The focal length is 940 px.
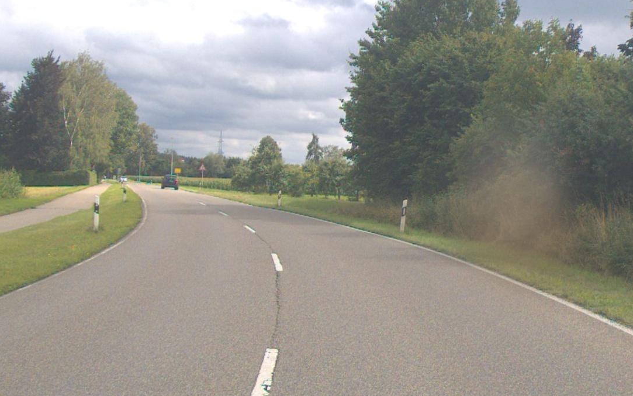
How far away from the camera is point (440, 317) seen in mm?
11197

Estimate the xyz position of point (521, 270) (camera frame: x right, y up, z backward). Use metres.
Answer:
(3.57, -1.21, -16.21)

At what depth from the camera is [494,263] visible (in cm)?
1734

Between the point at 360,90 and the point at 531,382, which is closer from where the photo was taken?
the point at 531,382

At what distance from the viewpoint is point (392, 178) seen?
42486 mm

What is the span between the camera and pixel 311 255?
20370mm

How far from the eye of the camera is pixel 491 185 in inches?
1059

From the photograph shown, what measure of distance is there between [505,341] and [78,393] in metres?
4.16

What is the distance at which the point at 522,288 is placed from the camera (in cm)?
1401

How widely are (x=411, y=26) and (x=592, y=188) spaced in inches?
990

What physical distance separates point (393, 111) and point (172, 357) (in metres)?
32.2

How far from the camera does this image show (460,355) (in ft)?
28.0

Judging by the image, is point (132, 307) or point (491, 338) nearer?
point (491, 338)

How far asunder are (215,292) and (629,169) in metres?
10.2

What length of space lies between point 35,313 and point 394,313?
4.36m

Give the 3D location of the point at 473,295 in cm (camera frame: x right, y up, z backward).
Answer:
(223, -132, -1331)

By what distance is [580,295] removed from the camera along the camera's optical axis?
12.7m

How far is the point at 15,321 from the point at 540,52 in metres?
21.4

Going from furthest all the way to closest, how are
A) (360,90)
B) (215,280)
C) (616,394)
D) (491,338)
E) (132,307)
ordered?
(360,90)
(215,280)
(132,307)
(491,338)
(616,394)

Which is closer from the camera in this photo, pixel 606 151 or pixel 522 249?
pixel 606 151

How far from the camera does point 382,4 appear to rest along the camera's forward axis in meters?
45.7

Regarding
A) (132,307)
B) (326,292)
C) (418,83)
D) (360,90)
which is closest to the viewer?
(132,307)

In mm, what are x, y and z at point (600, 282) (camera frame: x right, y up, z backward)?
(4757, -1352, -15477)
